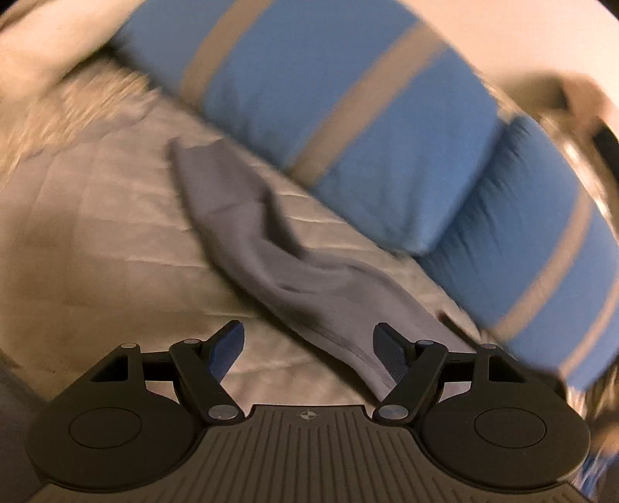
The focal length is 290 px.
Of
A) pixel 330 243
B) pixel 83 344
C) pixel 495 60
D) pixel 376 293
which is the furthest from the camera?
pixel 495 60

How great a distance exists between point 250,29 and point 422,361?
15.32 inches

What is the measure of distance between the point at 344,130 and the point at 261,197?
0.428 feet

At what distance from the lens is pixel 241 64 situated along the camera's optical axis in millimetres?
293

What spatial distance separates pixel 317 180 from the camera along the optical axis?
35.7 centimetres

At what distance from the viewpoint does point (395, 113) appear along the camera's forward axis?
30.9 centimetres

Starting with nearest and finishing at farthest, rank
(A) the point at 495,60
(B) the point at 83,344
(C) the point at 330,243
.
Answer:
1. (B) the point at 83,344
2. (C) the point at 330,243
3. (A) the point at 495,60

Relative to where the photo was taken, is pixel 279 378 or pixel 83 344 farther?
pixel 279 378

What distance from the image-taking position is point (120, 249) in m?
0.19

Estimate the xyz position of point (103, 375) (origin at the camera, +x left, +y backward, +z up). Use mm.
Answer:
(62, -67, -35)

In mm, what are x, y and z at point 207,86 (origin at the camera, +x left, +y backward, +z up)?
(131, -313, 228)

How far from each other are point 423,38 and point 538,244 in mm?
334

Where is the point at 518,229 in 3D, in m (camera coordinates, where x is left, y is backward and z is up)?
(-0.300, -0.331, 0.045)

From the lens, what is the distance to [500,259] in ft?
1.14

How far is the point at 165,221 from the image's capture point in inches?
9.08

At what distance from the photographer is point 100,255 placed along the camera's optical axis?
17.3 centimetres

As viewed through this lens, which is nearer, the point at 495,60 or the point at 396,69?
the point at 396,69

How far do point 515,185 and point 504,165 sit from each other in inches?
1.30

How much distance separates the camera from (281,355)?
0.665ft

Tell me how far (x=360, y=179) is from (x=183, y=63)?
0.937ft

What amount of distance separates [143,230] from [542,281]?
51.7 cm

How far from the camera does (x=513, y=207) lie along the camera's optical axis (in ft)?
1.07
